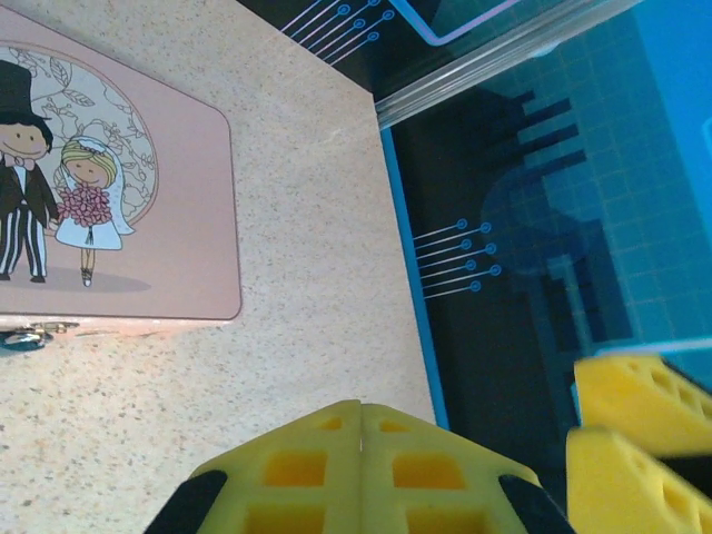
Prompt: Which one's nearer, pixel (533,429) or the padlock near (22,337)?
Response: padlock near (22,337)

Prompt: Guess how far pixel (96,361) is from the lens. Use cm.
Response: 31

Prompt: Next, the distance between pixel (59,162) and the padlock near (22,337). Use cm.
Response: 10

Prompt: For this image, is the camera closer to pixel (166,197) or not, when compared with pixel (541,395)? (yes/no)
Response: Yes

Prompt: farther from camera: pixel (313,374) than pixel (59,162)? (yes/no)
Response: Yes

